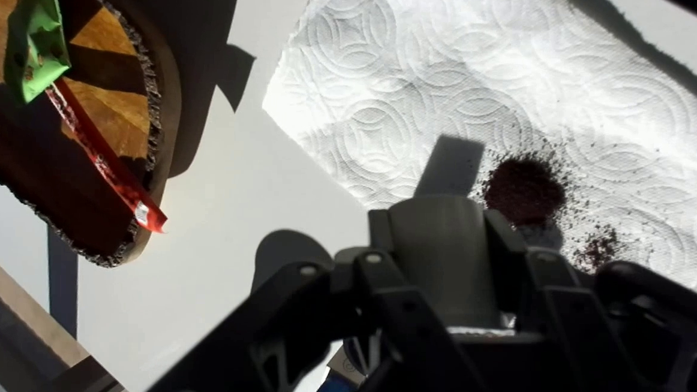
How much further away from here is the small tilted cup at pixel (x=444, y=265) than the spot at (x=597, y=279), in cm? 2.5 cm
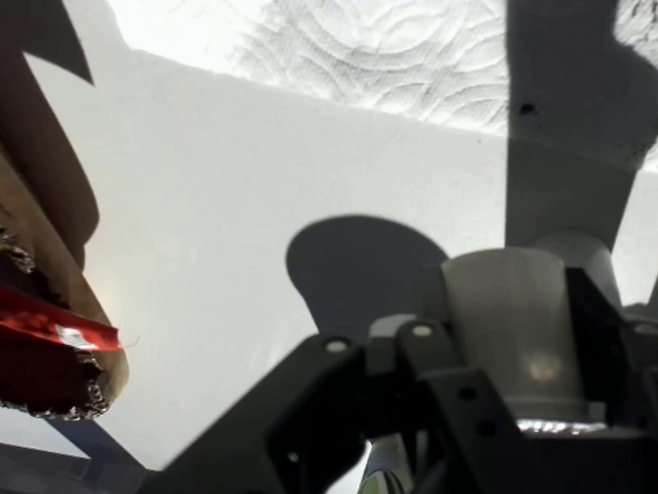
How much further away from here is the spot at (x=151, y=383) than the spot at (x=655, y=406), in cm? 35.3 cm
